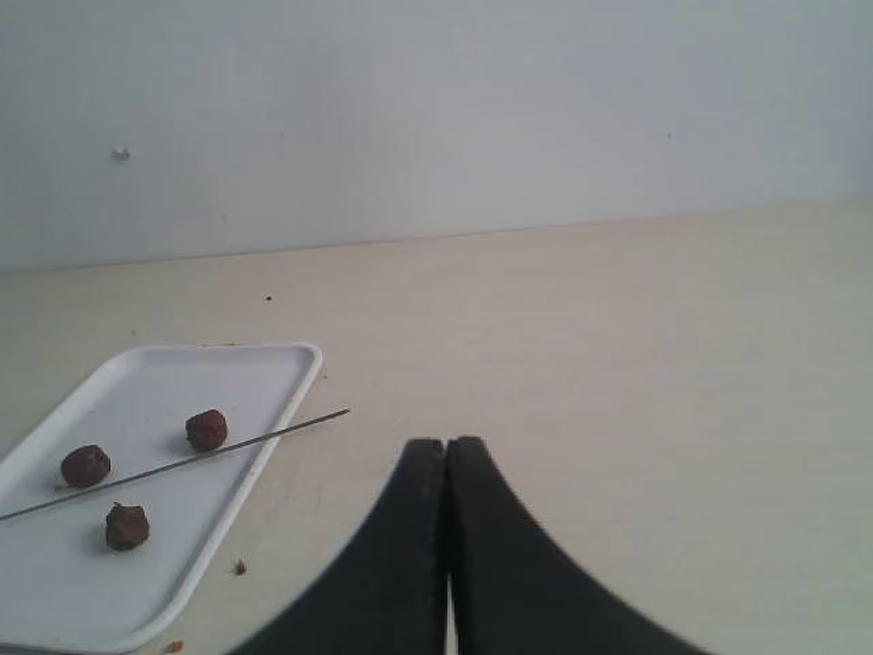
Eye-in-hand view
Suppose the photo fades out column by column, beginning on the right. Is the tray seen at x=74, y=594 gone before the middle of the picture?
No.
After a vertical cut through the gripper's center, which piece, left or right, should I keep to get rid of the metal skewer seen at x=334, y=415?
Right.
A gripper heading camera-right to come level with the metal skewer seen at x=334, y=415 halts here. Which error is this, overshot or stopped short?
Overshot.
